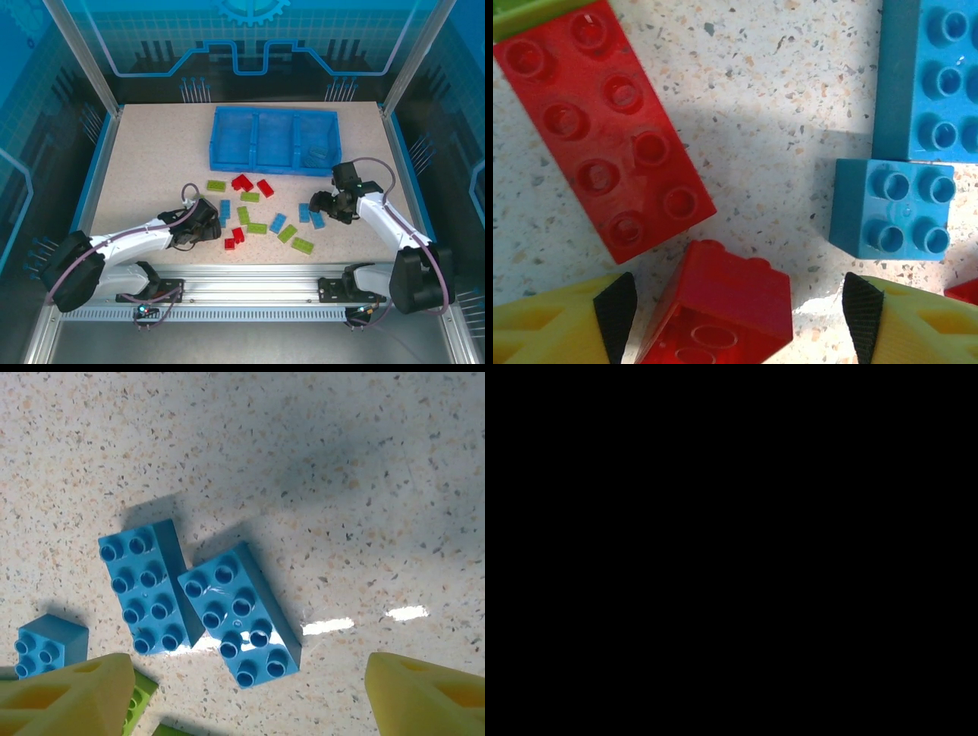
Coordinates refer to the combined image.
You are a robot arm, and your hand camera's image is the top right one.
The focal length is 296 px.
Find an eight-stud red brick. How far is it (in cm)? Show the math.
Pixel: (603, 125)
Edge pixels: (546, 22), (664, 240)
Span in pixels = √((664 − 546)² + (240 − 22)²) = 248 px
True span ≈ 6.3 cm
Distance = focal length × true span ÷ span in pixels = 296 × 6.3 ÷ 248 = 7.5 cm
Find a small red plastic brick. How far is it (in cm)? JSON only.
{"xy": [721, 292], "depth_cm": 7.3}
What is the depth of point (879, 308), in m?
0.07
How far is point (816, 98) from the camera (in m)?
0.10
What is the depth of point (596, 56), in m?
0.08
